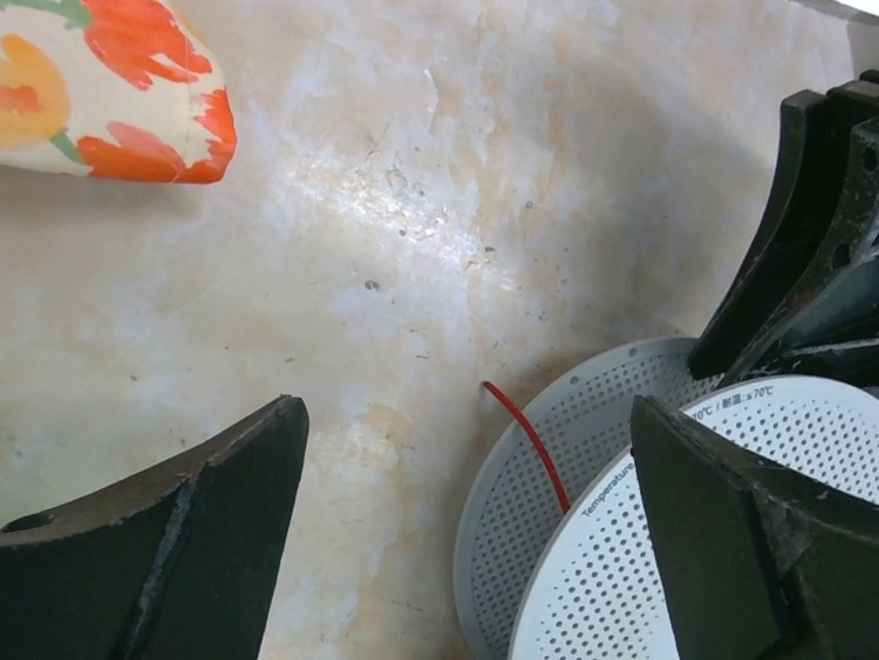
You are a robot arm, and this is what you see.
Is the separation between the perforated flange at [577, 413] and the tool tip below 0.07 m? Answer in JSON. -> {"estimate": false}
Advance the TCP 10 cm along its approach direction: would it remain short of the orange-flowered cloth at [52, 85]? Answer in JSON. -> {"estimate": false}
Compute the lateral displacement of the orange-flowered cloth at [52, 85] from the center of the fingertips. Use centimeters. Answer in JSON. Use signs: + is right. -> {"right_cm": -10.6}
